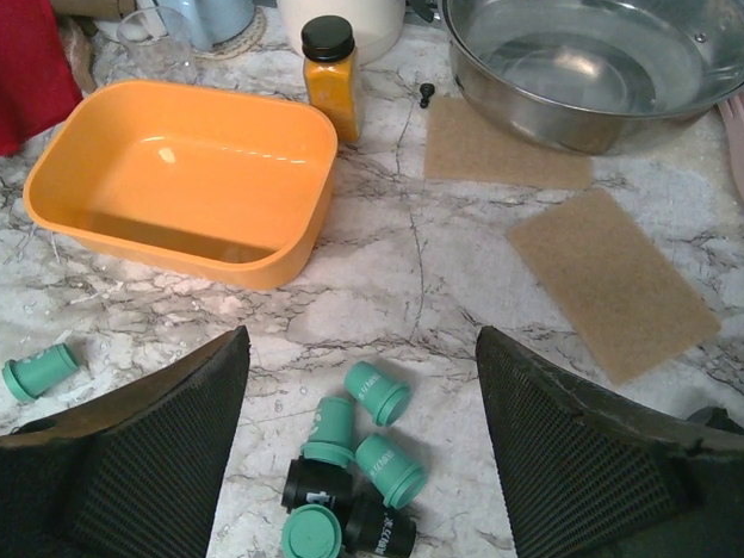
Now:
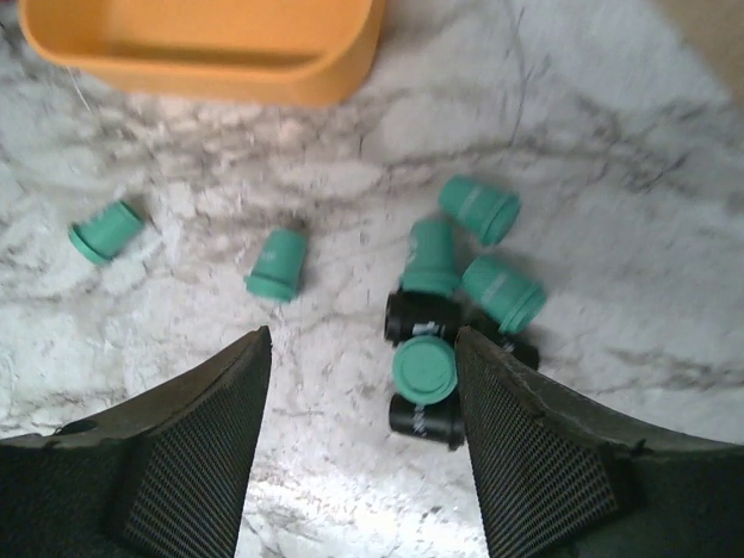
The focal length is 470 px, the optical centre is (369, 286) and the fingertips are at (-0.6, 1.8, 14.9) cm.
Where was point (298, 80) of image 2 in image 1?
[246, 270]
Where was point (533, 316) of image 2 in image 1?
[415, 494]
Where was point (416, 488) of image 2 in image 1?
out of view
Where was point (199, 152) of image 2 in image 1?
[148, 310]
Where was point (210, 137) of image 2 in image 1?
[160, 300]
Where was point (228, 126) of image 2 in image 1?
[178, 294]
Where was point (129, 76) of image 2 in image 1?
[102, 244]
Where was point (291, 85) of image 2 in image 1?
[239, 273]
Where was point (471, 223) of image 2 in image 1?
[368, 403]
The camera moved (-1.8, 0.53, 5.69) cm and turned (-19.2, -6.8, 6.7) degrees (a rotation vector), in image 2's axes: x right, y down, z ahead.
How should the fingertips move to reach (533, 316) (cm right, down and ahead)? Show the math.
In image 1: (415, 494)
Lens distortion: small
Without the rotation = (415, 494) rotated by (19.2, 6.8, -6.7) degrees = (480, 318)
Shift in x = 480 − 533 = -53 px
Pixels from centre = 480 − 369 = 111 px
Depth = (focal length × move right − pixels from centre × move ahead) / shift = (470 × (-1.8) − 111 × 5.69) / (-53) = (-846 − 631.59) / (-53) = -1477.59 / (-53) = 27.9 cm
Right of the camera = (x − centre x) × depth / focal length = (533 − 369) × 27.9 / 470 = 9.7 cm
Down from the camera = (y − centre y) × depth / focal length = (316 − 286) × 27.9 / 470 = 1.8 cm
From the fingertips = (right, down, depth) − fingertips = (9.7, 1.8, 27.9) − (-0.6, 1.8, 14.9) = (10.3, 0.0, 13.0) cm
Would closing now pinch that exact spot? no
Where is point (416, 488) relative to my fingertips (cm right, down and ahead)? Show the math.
In image 1: out of view, so can't triangulate
Depth ≈ 29.0 cm
Right of the camera = (x − centre x) × depth / focal length = (416 − 369) × 29.0 / 470 = 2.9 cm
Down from the camera = (y − centre y) × depth / focal length = (488 − 286) × 29.0 / 470 = 12.5 cm
From the fingertips = (right, down, depth) − fingertips = (2.9, 12.5, 29.0) − (-0.6, 1.8, 14.9) = (3.5, 10.7, 14.1) cm
Would closing now pinch that exact spot? no
